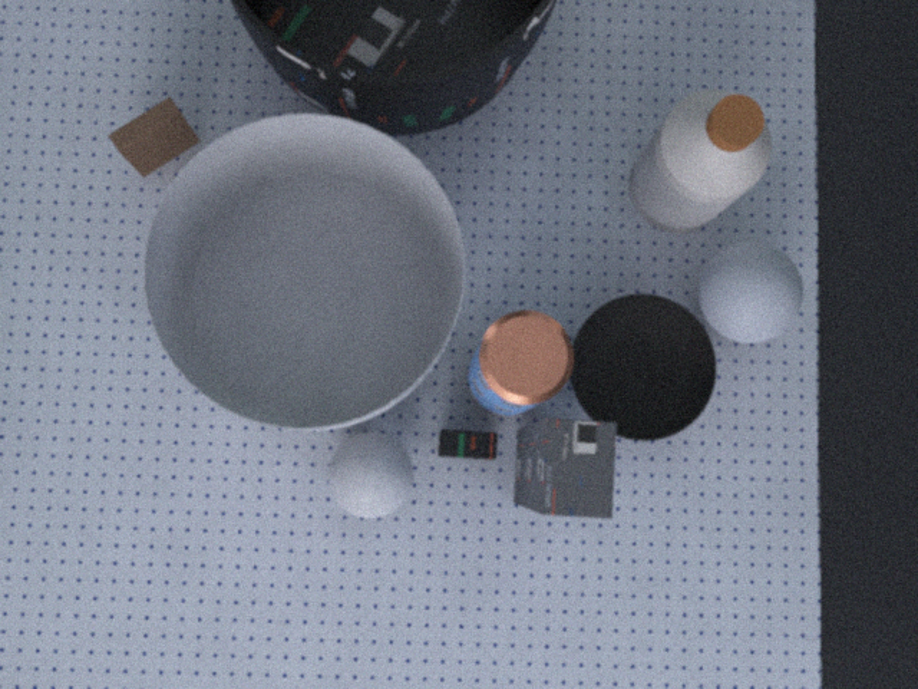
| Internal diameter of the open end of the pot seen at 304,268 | 18.6 centimeters |
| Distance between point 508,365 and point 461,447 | 9.5 centimeters |
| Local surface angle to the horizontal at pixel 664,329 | 36 deg |
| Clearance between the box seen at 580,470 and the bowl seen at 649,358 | 1.2 centimeters |
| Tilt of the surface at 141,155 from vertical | 0 deg |
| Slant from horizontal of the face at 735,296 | 37 deg |
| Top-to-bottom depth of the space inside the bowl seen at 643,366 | 3.0 centimeters |
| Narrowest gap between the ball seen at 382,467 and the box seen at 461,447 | 1.7 centimeters |
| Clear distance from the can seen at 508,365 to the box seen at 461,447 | 1.4 centimeters |
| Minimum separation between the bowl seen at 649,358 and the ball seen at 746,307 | 0.6 centimeters |
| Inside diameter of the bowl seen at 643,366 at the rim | 9.4 centimeters |
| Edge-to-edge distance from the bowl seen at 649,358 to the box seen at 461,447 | 5.8 centimeters |
